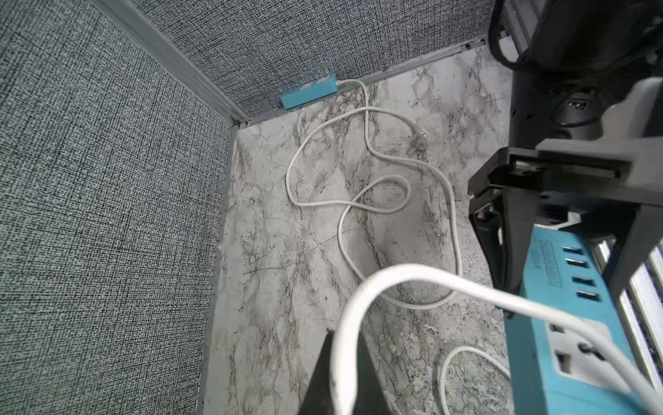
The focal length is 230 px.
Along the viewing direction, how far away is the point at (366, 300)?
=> 8.3 centimetres
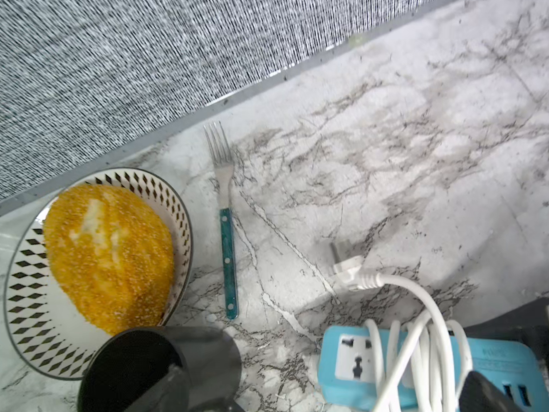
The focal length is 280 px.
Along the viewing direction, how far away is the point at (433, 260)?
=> 25.3 centimetres
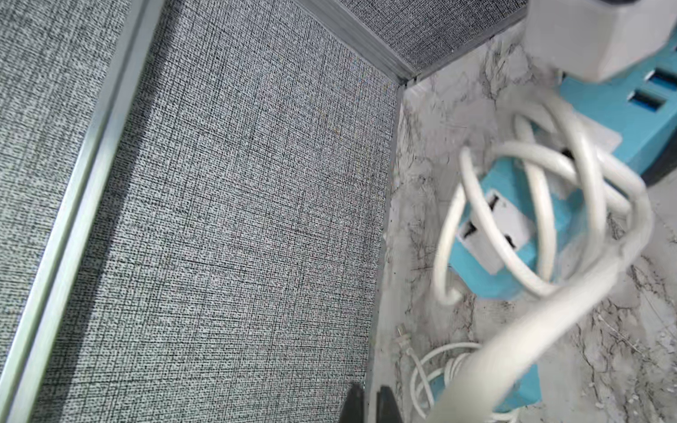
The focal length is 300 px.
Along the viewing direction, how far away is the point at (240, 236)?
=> 49.2 centimetres
